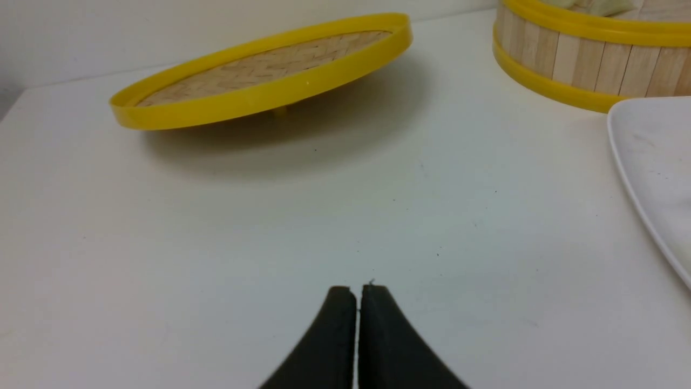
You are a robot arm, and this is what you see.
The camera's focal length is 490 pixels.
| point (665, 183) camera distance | 31.2 centimetres |
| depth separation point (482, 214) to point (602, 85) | 5.5 centimetres |
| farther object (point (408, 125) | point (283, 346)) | point (408, 125) |
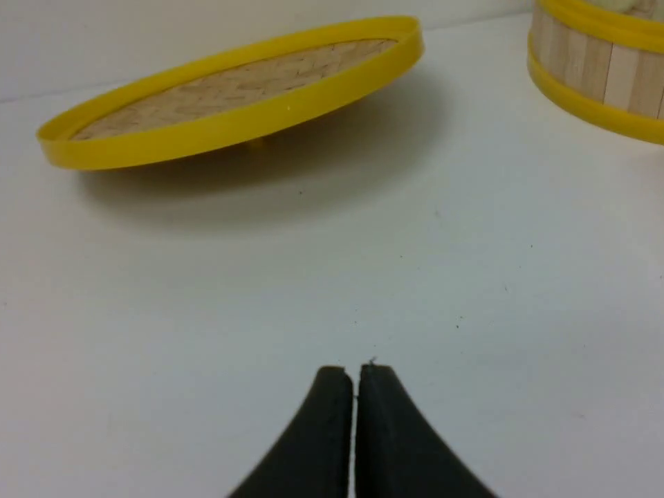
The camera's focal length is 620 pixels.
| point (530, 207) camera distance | 36.1 centimetres |
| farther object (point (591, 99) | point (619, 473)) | point (591, 99) |
